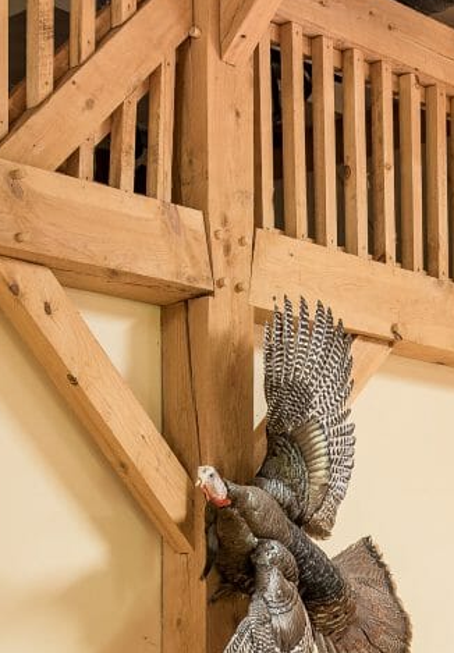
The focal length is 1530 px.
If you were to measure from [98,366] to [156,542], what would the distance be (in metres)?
0.55

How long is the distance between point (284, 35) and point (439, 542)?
1670mm

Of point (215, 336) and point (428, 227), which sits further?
point (428, 227)

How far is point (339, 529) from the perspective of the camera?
4.52m

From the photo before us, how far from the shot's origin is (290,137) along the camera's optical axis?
442 centimetres

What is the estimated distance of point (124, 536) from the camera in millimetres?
3922

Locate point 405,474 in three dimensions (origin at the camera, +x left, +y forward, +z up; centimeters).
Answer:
(-56, 478, -46)

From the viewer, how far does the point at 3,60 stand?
12.0 ft

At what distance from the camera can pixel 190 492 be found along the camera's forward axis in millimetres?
3936

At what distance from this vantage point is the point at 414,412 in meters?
4.86

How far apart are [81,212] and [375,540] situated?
1.54 meters

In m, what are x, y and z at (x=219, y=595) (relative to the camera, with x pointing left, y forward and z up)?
(0.02, 3.88, -0.68)

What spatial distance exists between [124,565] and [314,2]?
5.75 ft

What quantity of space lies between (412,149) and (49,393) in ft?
5.42

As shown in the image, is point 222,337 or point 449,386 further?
point 449,386

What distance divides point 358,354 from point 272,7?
105cm

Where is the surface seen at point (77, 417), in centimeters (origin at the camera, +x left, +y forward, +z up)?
(37, 382, -23)

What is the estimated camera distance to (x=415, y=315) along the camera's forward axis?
4.69 metres

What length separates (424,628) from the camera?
477 cm

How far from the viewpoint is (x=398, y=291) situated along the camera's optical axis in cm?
465
